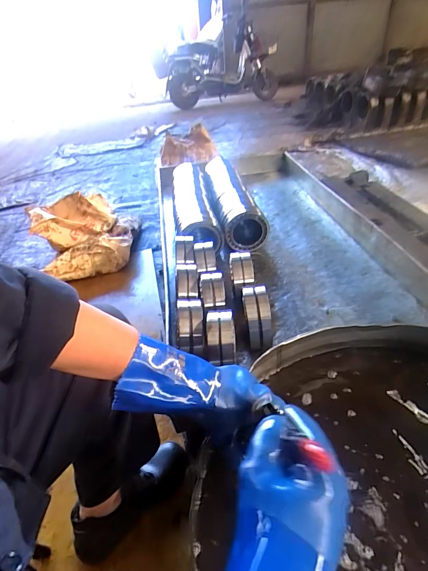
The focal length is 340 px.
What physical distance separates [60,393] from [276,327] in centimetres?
63.6

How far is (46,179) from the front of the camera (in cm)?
253.5

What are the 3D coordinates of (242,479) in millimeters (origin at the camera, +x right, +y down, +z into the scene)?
(23, 161, 279)

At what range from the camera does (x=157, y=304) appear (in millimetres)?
1268

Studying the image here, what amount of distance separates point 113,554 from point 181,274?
2.068ft

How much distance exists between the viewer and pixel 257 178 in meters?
1.77

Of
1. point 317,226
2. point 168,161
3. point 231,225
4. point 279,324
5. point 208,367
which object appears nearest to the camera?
point 208,367

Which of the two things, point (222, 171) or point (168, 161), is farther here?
point (168, 161)

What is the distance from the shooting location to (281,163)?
5.853 ft

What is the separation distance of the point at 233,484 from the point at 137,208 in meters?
1.74

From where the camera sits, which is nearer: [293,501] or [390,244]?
[293,501]

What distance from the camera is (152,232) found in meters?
1.72

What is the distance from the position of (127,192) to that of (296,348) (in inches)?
73.58

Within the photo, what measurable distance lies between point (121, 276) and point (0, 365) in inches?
43.98

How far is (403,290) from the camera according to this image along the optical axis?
974mm

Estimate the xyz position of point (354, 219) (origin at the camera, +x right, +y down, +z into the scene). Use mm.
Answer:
(511, -240, 1227)

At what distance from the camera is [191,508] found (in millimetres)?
431

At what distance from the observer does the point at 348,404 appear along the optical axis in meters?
0.53

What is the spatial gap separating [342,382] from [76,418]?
41.7 centimetres

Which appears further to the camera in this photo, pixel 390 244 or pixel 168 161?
pixel 168 161

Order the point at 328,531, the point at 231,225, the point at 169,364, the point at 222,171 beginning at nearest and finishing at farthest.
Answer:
the point at 328,531 → the point at 169,364 → the point at 231,225 → the point at 222,171

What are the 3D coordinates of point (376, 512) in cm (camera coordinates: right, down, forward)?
(20.0, 27.9, 41.5)

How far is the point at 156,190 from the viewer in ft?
6.88
